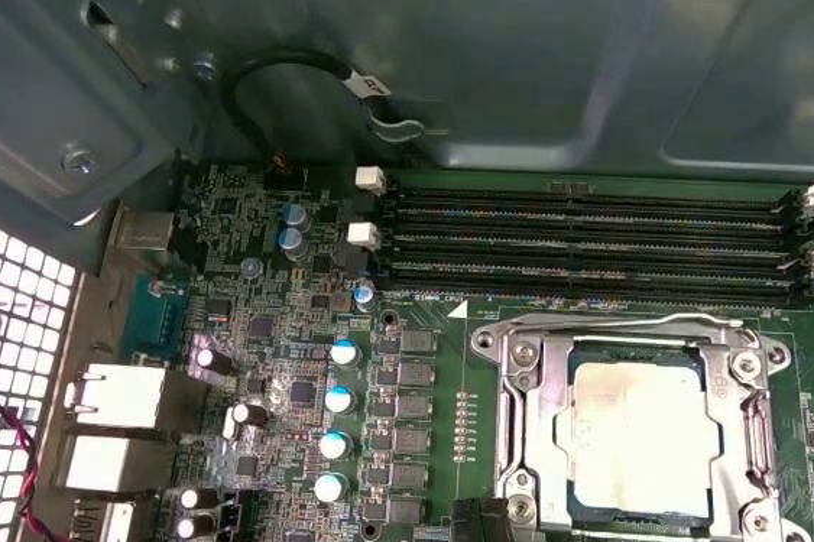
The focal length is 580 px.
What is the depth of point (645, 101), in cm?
17.0
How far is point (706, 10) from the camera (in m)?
0.14
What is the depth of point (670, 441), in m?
0.17
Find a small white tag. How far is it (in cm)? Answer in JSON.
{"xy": [365, 83], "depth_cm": 17.0}
